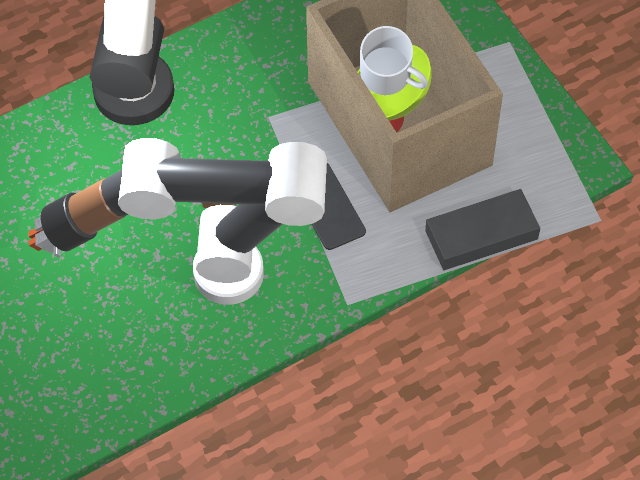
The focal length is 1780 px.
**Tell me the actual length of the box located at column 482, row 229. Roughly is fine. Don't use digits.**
eighteen centimetres

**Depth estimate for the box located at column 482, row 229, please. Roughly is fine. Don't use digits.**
two hundred ninety-three centimetres

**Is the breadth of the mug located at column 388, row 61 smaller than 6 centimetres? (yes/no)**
no

